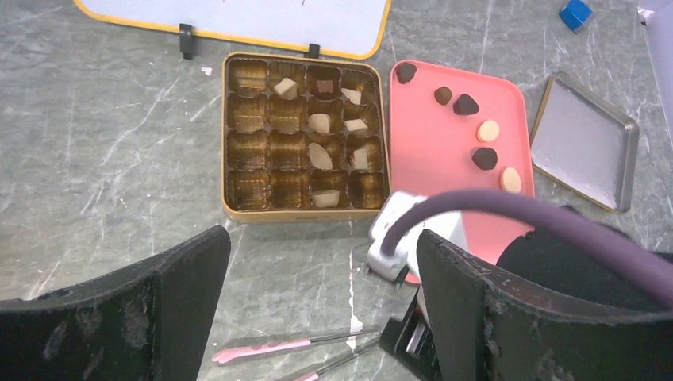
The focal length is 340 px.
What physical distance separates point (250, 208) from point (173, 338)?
0.291 metres

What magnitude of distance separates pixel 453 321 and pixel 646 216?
2.118ft

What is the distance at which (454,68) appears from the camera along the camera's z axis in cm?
50.3

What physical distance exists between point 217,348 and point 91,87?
32.0 cm

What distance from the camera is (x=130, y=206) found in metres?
0.364

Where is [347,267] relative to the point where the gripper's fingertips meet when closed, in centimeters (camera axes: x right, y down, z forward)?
(2.0, 7.2, 25.8)

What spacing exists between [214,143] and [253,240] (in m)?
0.123

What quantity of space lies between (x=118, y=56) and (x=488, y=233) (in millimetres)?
513

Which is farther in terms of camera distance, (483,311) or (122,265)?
(122,265)

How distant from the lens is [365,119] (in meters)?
0.423

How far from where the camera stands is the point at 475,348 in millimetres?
87

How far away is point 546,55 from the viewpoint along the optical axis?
57.5 centimetres

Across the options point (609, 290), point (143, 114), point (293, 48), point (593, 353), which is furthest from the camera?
point (293, 48)

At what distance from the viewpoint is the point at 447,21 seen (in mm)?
536

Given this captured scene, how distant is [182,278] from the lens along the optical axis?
0.104 metres

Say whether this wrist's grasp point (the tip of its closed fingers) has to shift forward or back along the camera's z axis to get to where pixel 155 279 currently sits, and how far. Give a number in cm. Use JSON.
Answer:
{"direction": "back", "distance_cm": 6.0}

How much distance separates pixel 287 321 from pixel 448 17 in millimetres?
507

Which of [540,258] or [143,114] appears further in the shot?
[143,114]

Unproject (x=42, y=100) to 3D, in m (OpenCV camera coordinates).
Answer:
(-0.317, -0.100, 0.366)

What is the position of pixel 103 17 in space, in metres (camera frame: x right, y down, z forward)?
(-0.265, -0.200, 0.387)

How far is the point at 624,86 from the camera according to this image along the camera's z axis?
23.92 inches

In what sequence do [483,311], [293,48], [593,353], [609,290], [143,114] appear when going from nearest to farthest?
[593,353] < [483,311] < [609,290] < [143,114] < [293,48]

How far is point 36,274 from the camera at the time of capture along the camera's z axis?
0.330 m

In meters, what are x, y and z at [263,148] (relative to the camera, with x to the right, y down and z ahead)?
(-0.084, -0.052, 0.396)

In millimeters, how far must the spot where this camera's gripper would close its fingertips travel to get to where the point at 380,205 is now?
251

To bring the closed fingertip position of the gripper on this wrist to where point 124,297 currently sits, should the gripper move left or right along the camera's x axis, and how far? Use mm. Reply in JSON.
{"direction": "left", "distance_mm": 41}
